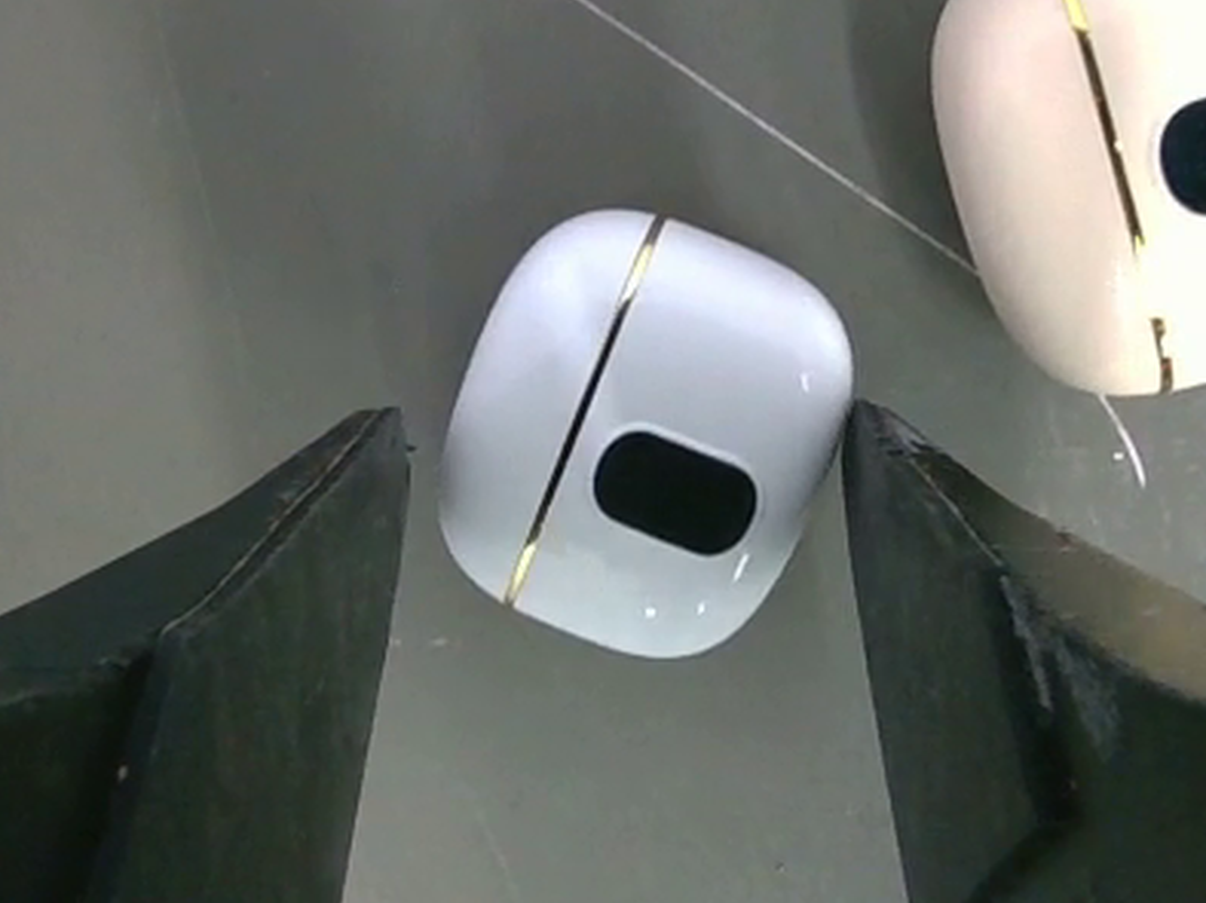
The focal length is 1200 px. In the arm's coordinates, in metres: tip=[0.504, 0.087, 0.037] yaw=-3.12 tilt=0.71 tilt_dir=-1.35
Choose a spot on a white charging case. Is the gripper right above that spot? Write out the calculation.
White charging case: pixel (662, 378)
Spot straight below the gripper: (620, 440)
Offset right in the picture: about 0.007 m
Offset up in the picture: about 0.012 m
Picture right, in the arm's axes = (cos(yaw), sin(yaw)) = (cos(-3.12), sin(-3.12)) = (-1.000, -0.022)
Picture up, in the arm's axes = (-sin(yaw), cos(yaw)) = (0.022, -1.000)
Move = offset right * picture right + offset up * picture up = 0.007 * (-1.000, -0.022) + 0.012 * (0.022, -1.000) = (-0.007, -0.012) m
Goal = tip + move = (0.504, 0.087) + (-0.007, -0.012) = (0.497, 0.075) m
Length of the move = sqrt((-0.007)^2 + (-0.012)^2) = 0.014 m
Lined up (within 0.02 m)? 0.014 < 0.02, so yes
